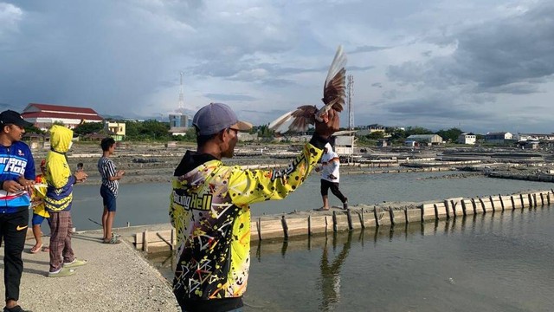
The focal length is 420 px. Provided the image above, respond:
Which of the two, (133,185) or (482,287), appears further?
(133,185)

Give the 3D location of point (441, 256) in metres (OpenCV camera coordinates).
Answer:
(3.82, 2.35, 9.72)

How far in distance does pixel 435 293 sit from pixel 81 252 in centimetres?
603

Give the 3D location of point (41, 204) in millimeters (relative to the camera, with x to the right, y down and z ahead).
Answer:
(-3914, 797, 6934)

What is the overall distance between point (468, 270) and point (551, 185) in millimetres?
29090

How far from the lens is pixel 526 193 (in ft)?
60.1

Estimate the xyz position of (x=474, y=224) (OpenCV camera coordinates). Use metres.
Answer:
(6.55, 2.25, 13.84)

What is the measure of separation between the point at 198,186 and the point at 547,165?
58691 millimetres

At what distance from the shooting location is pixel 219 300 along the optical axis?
6.74 feet

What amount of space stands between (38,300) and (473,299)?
6.52 m

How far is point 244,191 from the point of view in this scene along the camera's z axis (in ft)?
6.48

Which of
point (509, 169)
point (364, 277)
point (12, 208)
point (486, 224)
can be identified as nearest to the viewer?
point (12, 208)

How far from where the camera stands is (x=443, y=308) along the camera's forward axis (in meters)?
6.66

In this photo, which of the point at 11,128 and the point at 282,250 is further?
the point at 282,250

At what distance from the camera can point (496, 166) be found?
1810 inches

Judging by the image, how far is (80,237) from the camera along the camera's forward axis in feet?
26.0

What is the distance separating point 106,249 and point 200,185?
19.3ft

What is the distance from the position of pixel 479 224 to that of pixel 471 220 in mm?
532

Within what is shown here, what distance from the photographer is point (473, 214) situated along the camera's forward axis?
1525 cm

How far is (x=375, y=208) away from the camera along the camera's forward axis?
42.2 feet

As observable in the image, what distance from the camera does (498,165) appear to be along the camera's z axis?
47094 millimetres

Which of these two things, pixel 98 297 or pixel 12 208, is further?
pixel 98 297

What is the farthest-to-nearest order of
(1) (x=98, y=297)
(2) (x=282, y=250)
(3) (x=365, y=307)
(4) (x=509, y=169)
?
1. (4) (x=509, y=169)
2. (2) (x=282, y=250)
3. (3) (x=365, y=307)
4. (1) (x=98, y=297)
